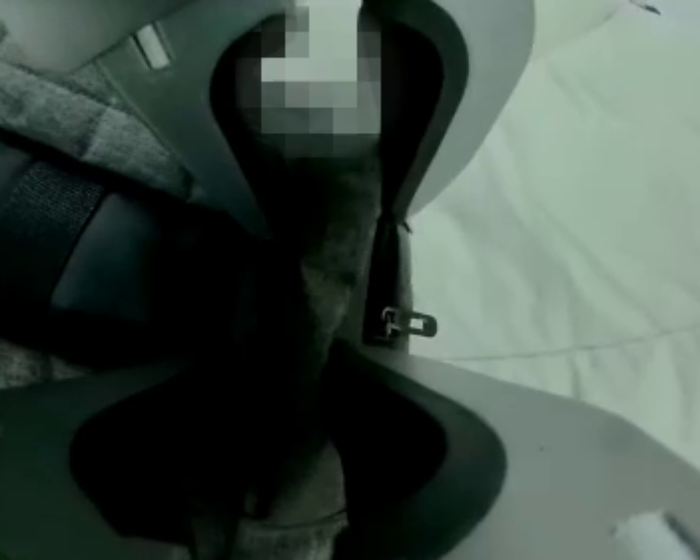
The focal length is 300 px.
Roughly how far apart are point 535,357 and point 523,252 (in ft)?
0.18

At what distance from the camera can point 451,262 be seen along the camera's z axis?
177 mm

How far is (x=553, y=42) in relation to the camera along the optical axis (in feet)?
0.52

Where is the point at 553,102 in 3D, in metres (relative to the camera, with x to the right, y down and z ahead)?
(0.135, -0.102, 0.157)

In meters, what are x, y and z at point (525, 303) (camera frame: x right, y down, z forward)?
(0.090, 0.015, 0.153)

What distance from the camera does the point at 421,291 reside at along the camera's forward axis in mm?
182

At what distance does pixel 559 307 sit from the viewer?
0.478ft

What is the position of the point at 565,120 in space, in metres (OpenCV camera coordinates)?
(0.136, -0.087, 0.153)

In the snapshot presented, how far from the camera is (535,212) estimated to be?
15.6 centimetres

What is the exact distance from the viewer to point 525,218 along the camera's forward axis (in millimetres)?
159

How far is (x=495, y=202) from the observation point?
0.17 meters

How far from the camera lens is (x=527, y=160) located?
0.16 metres

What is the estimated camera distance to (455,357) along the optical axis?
166mm
